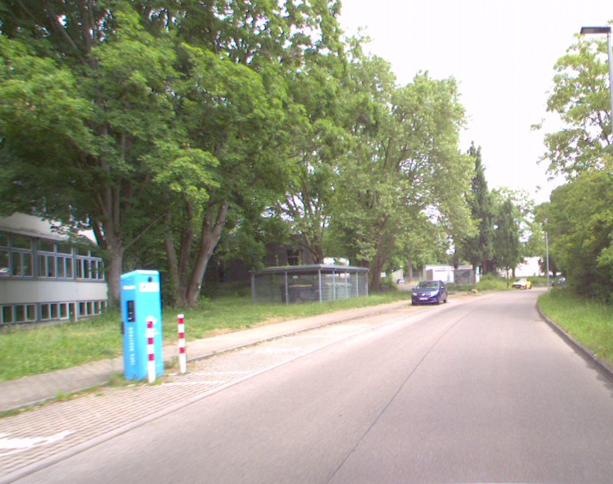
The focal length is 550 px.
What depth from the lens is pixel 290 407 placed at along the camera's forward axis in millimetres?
7057

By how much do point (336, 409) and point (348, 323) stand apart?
46.7 ft

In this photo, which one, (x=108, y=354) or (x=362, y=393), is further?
(x=108, y=354)

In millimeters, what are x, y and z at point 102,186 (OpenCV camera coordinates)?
(-6730, -1869, 22778)

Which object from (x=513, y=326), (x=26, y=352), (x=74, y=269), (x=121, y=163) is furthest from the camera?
(x=74, y=269)

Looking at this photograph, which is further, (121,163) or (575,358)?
(121,163)

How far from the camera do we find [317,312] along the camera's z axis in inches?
1052

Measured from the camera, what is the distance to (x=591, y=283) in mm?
25300

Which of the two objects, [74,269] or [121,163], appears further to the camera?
[74,269]

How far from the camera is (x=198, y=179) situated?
1911 centimetres

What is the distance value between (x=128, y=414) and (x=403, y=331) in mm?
10443

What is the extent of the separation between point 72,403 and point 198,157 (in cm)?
1130

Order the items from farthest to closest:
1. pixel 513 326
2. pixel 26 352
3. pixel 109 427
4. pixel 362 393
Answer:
1. pixel 513 326
2. pixel 26 352
3. pixel 362 393
4. pixel 109 427

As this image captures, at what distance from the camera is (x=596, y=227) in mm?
18605

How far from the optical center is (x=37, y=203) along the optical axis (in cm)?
2219

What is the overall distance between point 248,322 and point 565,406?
15.0m

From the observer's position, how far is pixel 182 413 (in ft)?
24.0

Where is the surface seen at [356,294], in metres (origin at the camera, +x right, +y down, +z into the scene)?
(3.71, 3.61, 38.78)

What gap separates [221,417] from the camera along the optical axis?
690 cm

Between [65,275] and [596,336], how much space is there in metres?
38.0

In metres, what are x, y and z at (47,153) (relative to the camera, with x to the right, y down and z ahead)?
(-7.87, -2.76, 21.41)

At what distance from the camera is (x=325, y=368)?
33.1ft

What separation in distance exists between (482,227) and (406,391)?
145 feet
